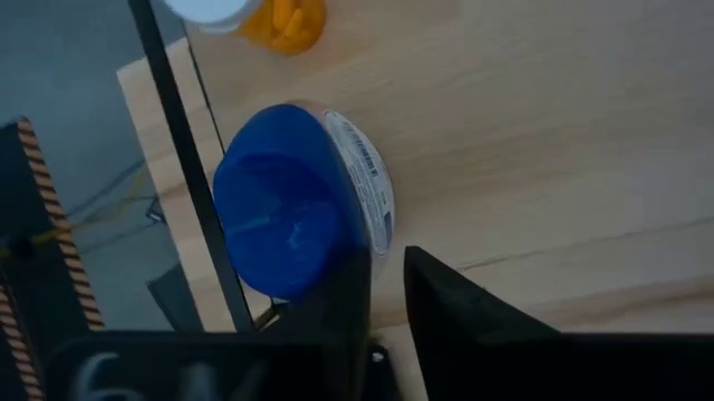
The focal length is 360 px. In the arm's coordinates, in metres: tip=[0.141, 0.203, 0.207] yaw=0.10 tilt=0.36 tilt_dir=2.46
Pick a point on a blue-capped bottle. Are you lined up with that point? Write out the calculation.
Blue-capped bottle: pixel (279, 217)
Where the gripper would land: (419, 227)
Offset right in the picture ≈ -0.028 m
Offset up in the picture ≈ 0.016 m
Picture right, in the arm's axes = (cos(yaw), sin(yaw)) = (cos(0.10), sin(0.10)) = (0.995, 0.100)
Picture up, in the arm's axes = (-sin(yaw), cos(yaw)) = (-0.100, 0.995)
Move = offset right × picture right + offset up × picture up = -0.028 × (0.995, 0.100) + 0.016 × (-0.100, 0.995) = (-0.029, 0.013) m
Target = tip + move = (0.141, 0.203) + (-0.029, 0.013) = (0.112, 0.216) m
Distance to move = √((-0.029)² + 0.013²) = 0.032 m
Lined up (within 0.02 m)? 0.032 ≥ 0.02, so no
